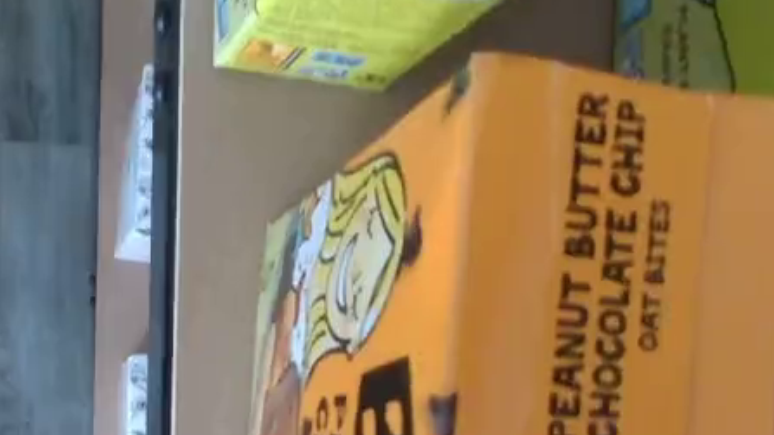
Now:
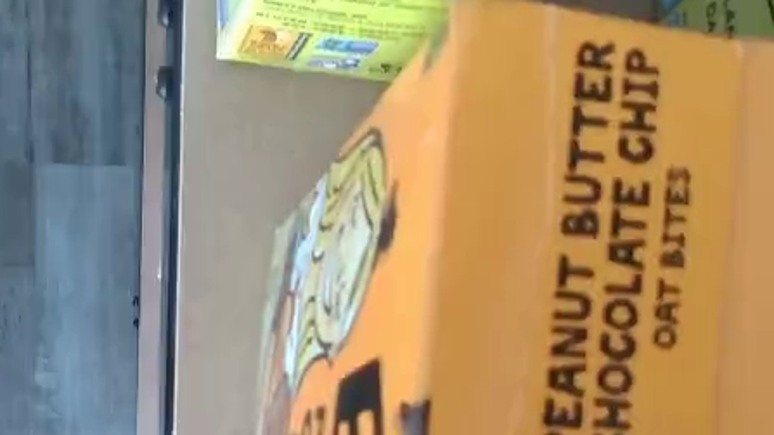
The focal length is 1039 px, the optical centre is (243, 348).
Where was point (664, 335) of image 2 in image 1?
[647, 339]
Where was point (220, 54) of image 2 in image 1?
[217, 62]
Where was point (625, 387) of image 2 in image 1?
[615, 383]
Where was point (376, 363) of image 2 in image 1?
[405, 360]
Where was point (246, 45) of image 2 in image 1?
[243, 55]
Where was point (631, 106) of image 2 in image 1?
[621, 149]
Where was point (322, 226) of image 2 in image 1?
[330, 232]
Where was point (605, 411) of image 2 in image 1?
[599, 403]
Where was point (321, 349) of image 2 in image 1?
[336, 343]
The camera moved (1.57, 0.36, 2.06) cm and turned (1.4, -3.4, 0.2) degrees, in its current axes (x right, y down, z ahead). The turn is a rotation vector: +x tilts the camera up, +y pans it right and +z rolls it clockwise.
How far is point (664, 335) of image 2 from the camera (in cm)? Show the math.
Match in image 1: (647, 339)
Lens distortion: small
With the camera's turn undone = (647, 339) rotated by (-1.4, 3.4, -0.2) degrees = (720, 363)
Parallax in x = 720 - 664 = 56 px
Pixels from centre = 720 - 243 = 477 px
Depth = (focal length × move right - pixels from centre × move ahead) / parallax = (1039 × 1.57 - 477 × 2.06) / 56 = (1631.23 - 982.62) / 56 = 648.61 / 56 = 11.6 cm
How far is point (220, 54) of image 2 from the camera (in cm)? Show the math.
Match in image 1: (217, 62)
Lens distortion: small
With the camera's turn undone = (217, 62) rotated by (-1.4, 3.4, -0.2) degrees = (278, 89)
Parallax in x = 278 - 220 = 58 px
Pixels from centre = 278 - 243 = 35 px
Depth = (focal length × move right - pixels from centre × move ahead) / parallax = (1039 × 1.57 - 35 × 2.06) / 58 = (1631.23 - 72.1) / 58 = 1559.13 / 58 = 26.9 cm
